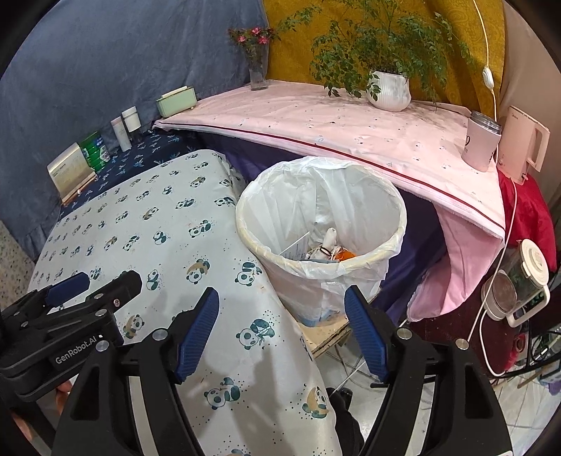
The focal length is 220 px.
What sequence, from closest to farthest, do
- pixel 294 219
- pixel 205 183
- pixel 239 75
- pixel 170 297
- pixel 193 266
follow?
pixel 170 297, pixel 193 266, pixel 205 183, pixel 294 219, pixel 239 75

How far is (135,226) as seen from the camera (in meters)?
0.341

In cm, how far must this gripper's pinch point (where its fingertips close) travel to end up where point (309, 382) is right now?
10.8

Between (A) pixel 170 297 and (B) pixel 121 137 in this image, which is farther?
(B) pixel 121 137

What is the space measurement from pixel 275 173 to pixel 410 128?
15.77 inches

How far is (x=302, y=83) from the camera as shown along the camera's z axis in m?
1.001

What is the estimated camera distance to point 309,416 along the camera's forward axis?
5.49 inches

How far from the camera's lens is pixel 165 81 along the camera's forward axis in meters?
0.803

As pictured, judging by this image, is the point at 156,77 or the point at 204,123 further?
the point at 156,77

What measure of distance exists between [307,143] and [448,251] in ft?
1.165

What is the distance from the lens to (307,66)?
2.950ft

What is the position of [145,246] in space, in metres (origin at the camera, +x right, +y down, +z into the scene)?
(-0.218, 0.016, 0.299)

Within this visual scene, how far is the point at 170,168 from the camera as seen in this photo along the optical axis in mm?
486

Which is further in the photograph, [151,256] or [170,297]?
[151,256]

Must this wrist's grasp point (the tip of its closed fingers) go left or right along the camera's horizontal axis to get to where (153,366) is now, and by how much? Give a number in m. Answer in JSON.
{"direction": "left", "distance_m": 0.045}

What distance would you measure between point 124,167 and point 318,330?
2.916 feet

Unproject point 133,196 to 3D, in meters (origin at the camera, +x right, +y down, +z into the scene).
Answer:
(-0.352, -0.093, 0.420)

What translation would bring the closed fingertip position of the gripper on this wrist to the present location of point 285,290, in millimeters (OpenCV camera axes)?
(4, 37, 155)

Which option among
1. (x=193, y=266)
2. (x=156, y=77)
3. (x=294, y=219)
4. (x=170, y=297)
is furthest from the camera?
(x=156, y=77)

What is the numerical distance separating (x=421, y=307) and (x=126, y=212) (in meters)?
0.697

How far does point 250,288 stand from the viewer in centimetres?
23.4

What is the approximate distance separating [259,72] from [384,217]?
3.613ft

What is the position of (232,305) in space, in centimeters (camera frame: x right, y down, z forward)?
(-5.2, 7.4, 22.0)

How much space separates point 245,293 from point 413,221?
48.3 cm

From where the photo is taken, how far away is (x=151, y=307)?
22.6cm

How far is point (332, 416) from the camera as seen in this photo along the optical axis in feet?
0.479

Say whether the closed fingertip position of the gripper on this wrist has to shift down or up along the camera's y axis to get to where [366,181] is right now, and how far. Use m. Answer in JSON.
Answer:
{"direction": "up", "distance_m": 0.133}
